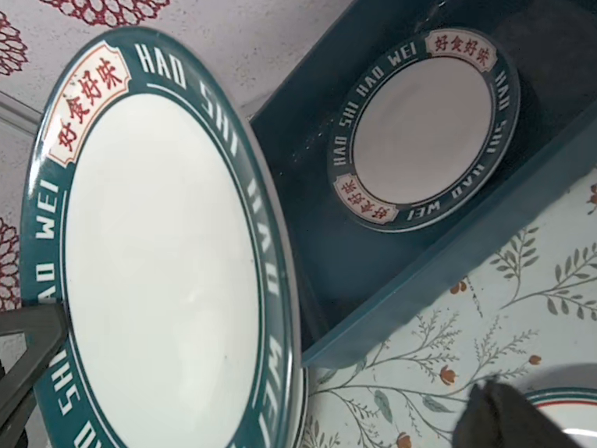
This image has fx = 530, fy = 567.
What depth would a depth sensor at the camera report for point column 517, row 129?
~41.3 centimetres
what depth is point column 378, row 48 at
~51.7 centimetres
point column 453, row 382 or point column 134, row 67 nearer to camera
point column 134, row 67
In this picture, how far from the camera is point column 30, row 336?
~24.6 centimetres
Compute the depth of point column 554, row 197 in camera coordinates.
~37.6 centimetres
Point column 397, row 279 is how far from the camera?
~36.2 centimetres
